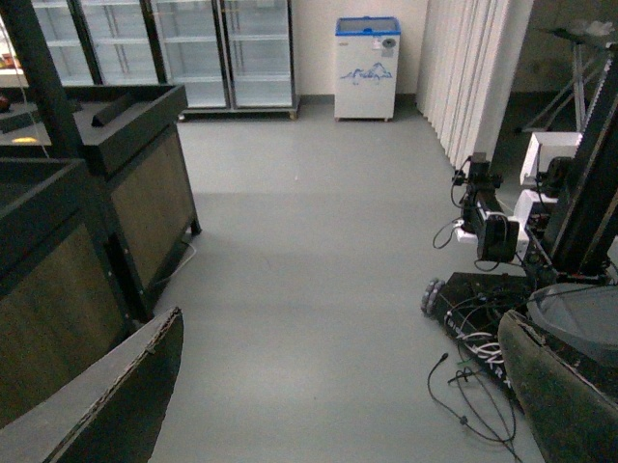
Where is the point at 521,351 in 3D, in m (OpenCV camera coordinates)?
(0.050, 0.027, 0.091)

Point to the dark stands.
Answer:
(116, 183)

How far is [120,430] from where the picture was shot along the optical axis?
73mm

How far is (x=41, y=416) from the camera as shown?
0.064 m

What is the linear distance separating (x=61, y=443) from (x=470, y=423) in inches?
43.34

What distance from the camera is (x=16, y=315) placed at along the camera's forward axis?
0.814 metres

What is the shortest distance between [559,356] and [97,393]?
0.300ft

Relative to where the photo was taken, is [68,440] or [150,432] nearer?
[68,440]

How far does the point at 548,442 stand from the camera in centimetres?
8.3

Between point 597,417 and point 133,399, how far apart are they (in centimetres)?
8.9

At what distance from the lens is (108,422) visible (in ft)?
0.227

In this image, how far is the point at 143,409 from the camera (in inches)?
3.15

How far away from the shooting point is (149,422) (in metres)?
0.083

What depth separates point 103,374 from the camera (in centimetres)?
7.3

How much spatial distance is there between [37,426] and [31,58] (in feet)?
4.008

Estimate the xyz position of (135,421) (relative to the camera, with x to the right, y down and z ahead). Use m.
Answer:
(-0.035, 0.038, 0.078)
